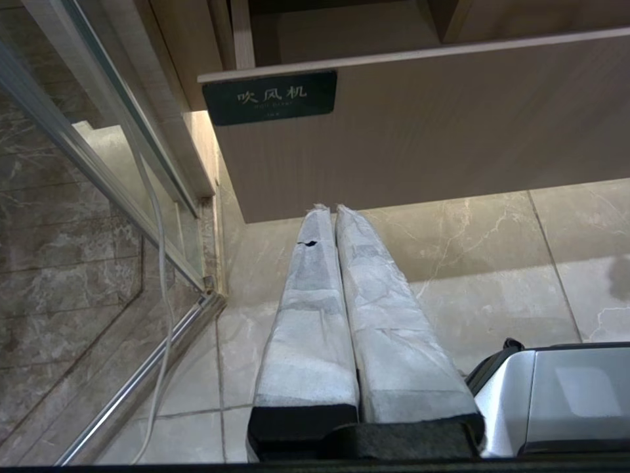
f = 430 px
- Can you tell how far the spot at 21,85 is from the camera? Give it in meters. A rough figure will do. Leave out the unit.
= 0.23
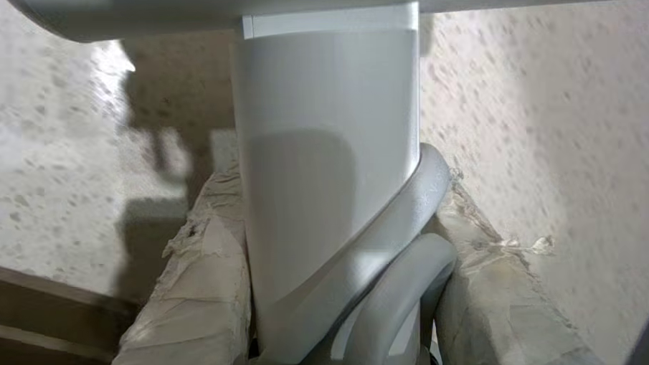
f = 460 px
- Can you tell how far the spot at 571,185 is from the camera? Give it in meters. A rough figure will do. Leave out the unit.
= 0.26
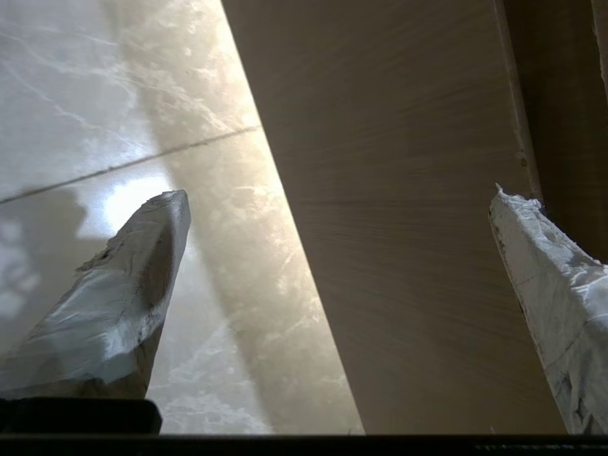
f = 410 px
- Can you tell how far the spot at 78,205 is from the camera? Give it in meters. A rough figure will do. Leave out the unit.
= 0.49
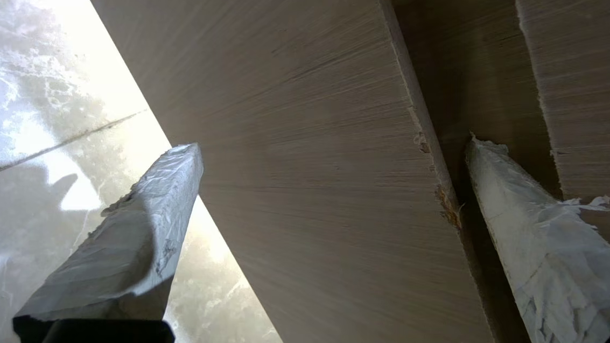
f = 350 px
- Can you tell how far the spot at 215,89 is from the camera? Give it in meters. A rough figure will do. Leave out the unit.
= 0.19
